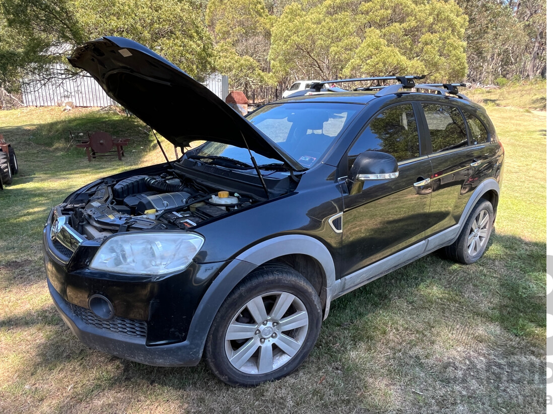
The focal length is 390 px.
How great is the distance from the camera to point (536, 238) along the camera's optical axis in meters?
4.94

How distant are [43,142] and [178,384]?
529 inches

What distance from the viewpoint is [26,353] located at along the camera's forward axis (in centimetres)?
271

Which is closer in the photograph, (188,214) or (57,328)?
(188,214)

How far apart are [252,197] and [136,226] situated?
0.77m

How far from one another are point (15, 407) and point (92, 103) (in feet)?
64.4

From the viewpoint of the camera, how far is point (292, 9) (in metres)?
16.7

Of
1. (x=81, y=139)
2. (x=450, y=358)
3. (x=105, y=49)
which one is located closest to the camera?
(x=105, y=49)

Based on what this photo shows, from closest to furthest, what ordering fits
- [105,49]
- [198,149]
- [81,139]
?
1. [105,49]
2. [198,149]
3. [81,139]

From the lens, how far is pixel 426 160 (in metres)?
3.15

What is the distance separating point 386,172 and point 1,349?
2.96 metres

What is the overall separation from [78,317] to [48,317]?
1.25 meters

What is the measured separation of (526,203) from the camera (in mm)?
6475

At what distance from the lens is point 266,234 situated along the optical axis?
7.22ft

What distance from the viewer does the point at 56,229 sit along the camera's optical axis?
8.14 ft

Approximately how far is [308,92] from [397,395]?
109 inches

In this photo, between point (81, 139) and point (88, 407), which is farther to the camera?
point (81, 139)

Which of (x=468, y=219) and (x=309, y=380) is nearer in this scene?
(x=309, y=380)

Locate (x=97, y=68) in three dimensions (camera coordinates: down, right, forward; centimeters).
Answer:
(-96, -124, 264)

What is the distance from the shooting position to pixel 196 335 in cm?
205

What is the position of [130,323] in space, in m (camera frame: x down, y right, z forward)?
(0.63, -0.78, 2.05)

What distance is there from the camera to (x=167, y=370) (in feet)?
8.27

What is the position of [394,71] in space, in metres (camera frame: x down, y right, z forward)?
(-4.90, 4.26, 13.93)
